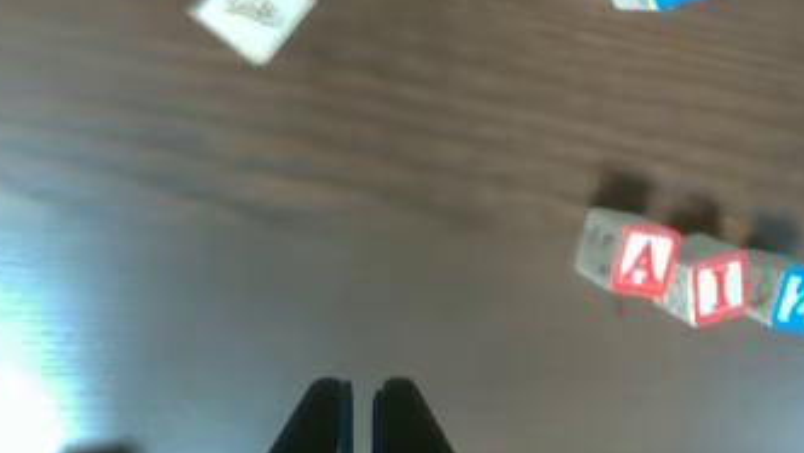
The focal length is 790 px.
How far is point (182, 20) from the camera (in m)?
0.300
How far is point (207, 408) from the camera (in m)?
0.329
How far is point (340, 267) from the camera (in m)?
0.334
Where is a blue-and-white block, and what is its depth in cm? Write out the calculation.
Location: (790, 287)
Edge pixels: (777, 327), (793, 261)
Apparent size = √((793 − 777)² + (327 − 261)²) = 68 px
True size ≈ 3.2 cm
Distance = focal length × true size / apparent size = 790 × 3.2 / 68 = 37.2 cm
